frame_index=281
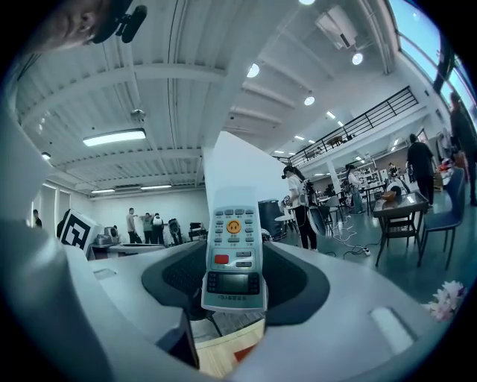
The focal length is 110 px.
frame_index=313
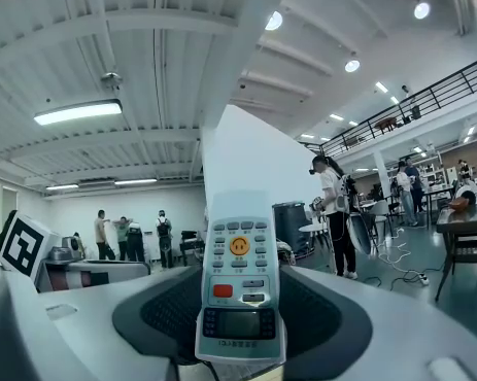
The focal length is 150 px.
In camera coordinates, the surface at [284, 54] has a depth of 433 cm.
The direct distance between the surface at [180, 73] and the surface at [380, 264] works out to 343 cm.
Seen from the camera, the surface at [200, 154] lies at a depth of 333 cm.
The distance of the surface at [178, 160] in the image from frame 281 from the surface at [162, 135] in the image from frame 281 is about 118 cm.
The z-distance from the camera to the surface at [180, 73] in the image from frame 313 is 146 cm.
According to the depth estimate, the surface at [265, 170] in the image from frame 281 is 378 cm from the camera.
